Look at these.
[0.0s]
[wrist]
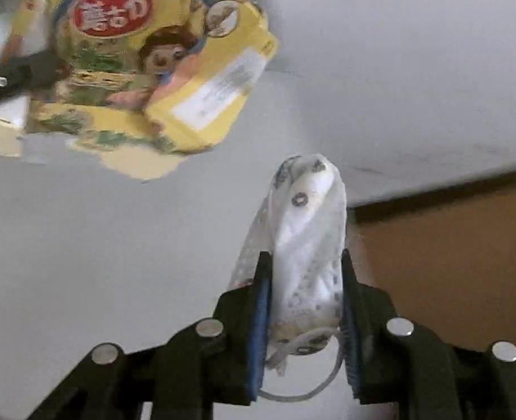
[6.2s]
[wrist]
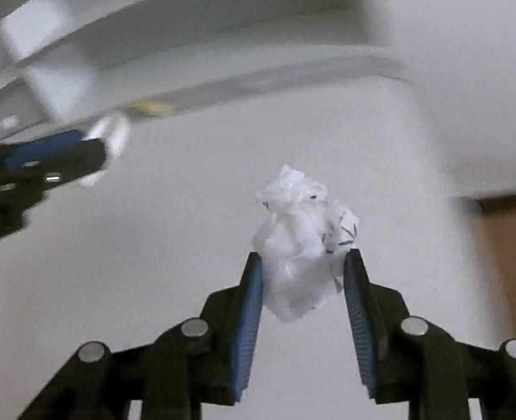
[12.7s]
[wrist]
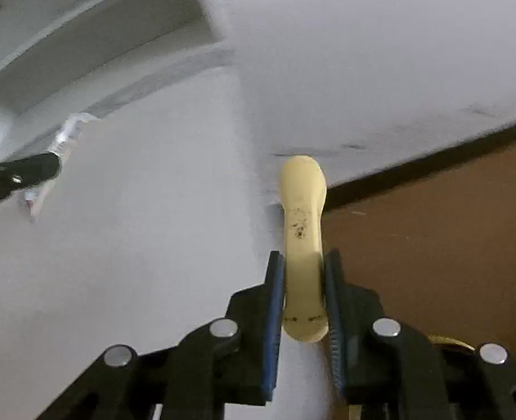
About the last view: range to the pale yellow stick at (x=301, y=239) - 0.125 meters.
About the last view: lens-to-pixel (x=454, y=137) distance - 0.889 meters.
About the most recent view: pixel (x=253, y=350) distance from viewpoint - 0.077 meters.
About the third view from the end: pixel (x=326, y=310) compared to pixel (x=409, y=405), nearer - Pixel (x=409, y=405).
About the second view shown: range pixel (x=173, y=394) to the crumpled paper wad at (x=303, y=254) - 0.076 meters.
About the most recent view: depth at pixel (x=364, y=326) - 0.081 meters.
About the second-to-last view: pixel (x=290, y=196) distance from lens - 0.141 meters.
